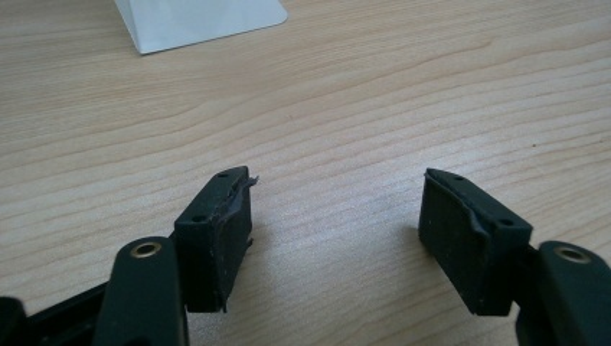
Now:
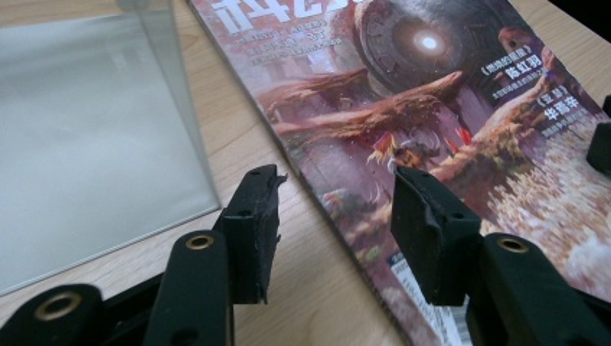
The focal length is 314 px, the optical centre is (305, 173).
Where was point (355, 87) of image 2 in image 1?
out of view
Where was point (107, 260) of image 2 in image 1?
out of view
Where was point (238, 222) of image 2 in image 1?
on the gripper
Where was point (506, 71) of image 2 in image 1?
out of view
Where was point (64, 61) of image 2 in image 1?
out of view
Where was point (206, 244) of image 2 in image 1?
on the gripper
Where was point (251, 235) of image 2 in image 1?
on the gripper
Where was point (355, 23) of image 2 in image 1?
out of view
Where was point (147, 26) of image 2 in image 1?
out of view
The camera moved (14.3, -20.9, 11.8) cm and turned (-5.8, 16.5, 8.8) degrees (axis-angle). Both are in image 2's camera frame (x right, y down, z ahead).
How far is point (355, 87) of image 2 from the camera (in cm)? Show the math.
Match in image 1: out of view, so can't triangulate
Depth by eye ≈ 17.0 cm
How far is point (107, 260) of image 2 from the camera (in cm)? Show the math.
Match in image 1: out of view, so can't triangulate
Depth by eye ≈ 11.4 cm
